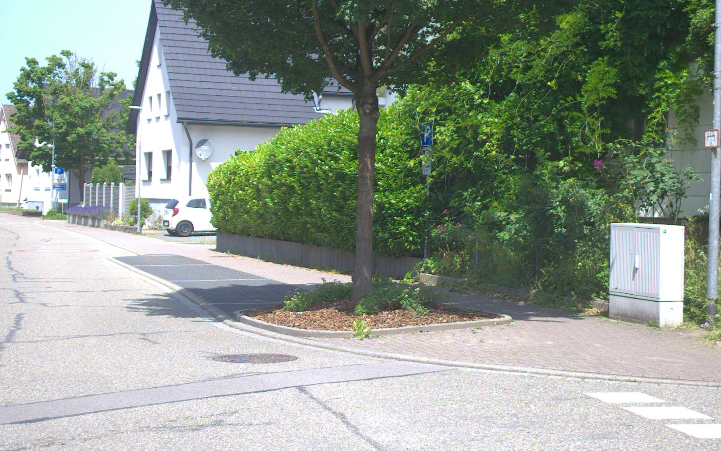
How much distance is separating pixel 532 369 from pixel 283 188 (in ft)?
61.2

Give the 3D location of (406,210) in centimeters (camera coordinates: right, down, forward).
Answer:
(81, -26, 2341)

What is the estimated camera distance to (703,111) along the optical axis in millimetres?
19788

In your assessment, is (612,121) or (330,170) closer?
(612,121)

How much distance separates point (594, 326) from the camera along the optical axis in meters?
15.3

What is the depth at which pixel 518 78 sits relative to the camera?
22.0 meters

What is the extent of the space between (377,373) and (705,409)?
9.37 ft

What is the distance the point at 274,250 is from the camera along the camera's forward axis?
1287 inches

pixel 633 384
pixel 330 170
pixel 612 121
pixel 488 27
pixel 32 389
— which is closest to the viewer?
pixel 32 389

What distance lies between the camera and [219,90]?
2075 inches

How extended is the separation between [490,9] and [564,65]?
408cm

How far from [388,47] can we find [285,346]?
4.32 metres

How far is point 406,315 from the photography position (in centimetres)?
1509

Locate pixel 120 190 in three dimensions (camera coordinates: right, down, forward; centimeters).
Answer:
(-1180, -171, 6513)

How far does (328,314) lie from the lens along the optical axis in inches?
605

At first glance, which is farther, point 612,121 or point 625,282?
point 612,121

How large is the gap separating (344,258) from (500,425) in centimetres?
1921

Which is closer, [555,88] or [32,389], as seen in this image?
[32,389]

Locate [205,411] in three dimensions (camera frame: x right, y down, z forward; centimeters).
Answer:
(-109, 130, 937)

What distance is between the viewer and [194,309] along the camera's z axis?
17.7 meters

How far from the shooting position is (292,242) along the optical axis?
105 ft

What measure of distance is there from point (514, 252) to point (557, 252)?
125cm

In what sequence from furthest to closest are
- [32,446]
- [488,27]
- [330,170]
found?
1. [330,170]
2. [488,27]
3. [32,446]
